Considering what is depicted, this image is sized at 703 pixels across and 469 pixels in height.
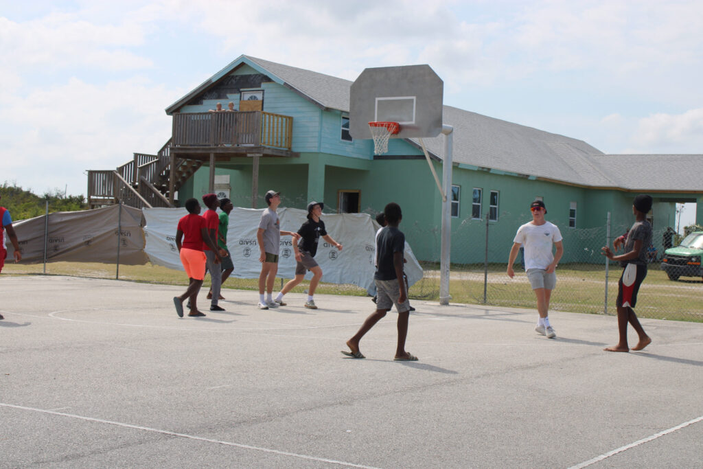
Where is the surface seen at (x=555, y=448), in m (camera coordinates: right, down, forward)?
(1.33, 1.40, 5.16)

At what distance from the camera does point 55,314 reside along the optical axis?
11.7 m

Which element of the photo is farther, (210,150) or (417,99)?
(210,150)

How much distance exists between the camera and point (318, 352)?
878 cm

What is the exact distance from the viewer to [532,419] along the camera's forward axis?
19.4 ft

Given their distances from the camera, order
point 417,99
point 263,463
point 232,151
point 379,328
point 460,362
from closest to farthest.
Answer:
point 263,463 < point 460,362 < point 379,328 < point 417,99 < point 232,151

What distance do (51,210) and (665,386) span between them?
3947cm

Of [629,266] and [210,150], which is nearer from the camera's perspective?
[629,266]

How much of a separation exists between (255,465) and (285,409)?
4.57 feet

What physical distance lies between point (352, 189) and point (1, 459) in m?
28.2

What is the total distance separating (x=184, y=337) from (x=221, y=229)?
4877 mm

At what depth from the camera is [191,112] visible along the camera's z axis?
31.8 meters

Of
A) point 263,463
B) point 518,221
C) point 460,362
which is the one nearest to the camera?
point 263,463

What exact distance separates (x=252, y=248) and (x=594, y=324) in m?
10.0

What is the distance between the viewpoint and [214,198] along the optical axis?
43.3ft

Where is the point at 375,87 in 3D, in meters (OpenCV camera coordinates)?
(0.52, -3.24, 17.48)

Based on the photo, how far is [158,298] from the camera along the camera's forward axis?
15.1 metres

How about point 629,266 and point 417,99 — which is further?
point 417,99

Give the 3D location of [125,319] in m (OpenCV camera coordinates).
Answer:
(-3.22, 1.22, 11.31)

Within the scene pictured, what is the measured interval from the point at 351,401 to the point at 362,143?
26.4 metres

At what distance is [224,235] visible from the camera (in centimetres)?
1434

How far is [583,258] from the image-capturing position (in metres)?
38.1

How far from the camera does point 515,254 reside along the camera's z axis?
10.8m
